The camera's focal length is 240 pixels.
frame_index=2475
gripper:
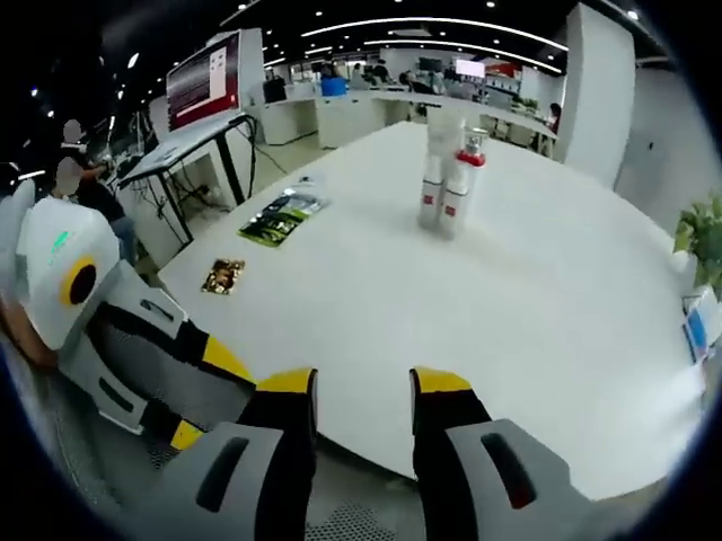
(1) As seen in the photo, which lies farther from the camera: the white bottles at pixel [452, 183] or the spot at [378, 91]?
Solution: spot at [378, 91]
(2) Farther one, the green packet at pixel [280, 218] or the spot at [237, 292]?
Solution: green packet at pixel [280, 218]
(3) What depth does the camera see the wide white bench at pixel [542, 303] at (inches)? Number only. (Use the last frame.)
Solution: 10.0
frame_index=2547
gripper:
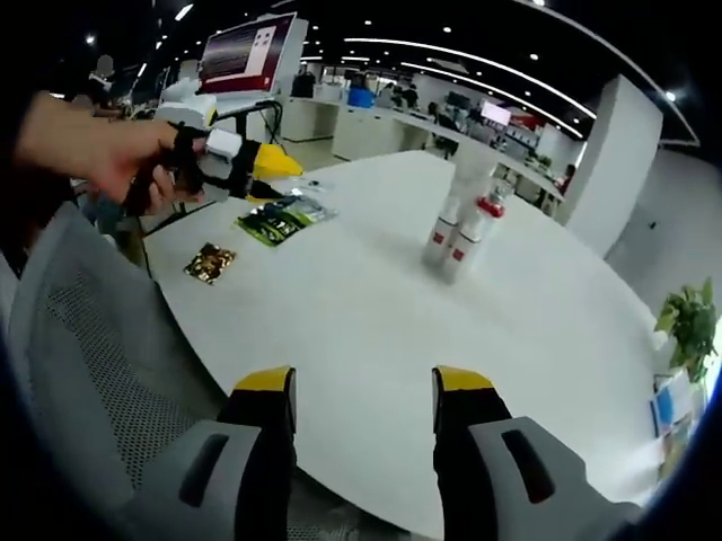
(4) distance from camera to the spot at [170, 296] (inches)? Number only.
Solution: 8.8
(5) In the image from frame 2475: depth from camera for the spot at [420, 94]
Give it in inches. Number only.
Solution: 105.1
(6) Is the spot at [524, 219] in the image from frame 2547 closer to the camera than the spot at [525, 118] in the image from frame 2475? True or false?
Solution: true
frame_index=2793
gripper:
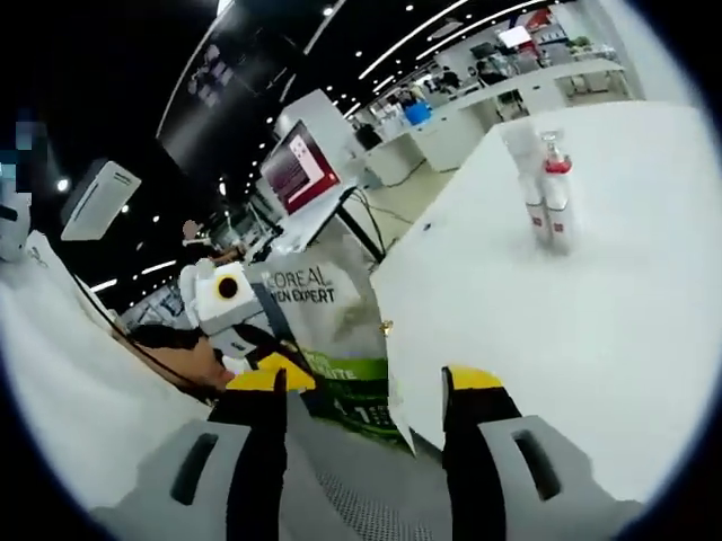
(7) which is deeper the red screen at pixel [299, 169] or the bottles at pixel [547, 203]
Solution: red screen
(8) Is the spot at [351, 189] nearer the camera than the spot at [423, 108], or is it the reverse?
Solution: spot at [351, 189]
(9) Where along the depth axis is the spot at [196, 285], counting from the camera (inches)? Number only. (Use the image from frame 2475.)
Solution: 11.8
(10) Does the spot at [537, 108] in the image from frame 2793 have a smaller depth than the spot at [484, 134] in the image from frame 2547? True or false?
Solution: true
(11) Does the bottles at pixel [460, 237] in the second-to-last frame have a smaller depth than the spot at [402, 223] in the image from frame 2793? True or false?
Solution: true
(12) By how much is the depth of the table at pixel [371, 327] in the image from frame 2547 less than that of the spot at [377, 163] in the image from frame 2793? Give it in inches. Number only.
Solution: 133.8
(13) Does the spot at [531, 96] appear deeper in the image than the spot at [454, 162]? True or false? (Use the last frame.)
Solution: false
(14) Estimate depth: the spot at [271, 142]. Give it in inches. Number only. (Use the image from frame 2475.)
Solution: 129.0
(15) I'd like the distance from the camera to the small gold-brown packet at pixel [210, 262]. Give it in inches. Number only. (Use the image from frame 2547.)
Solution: 11.1
